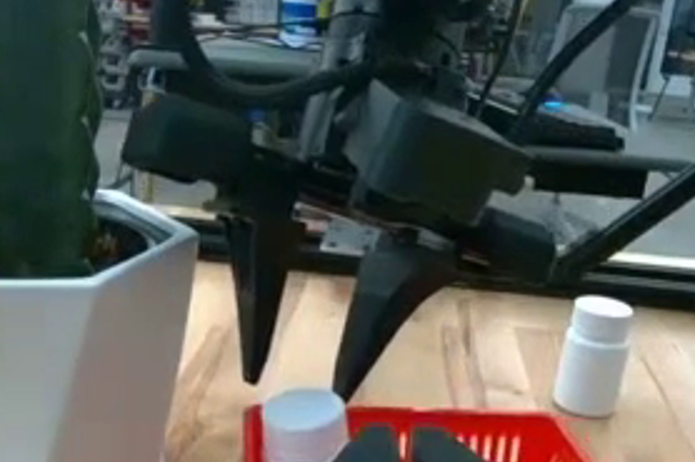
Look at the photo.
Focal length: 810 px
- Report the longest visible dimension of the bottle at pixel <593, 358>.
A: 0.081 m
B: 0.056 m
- A
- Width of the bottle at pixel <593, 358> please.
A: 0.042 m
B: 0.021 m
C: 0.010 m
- A
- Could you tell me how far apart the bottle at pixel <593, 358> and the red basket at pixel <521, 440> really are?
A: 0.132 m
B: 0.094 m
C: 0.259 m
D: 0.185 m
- A
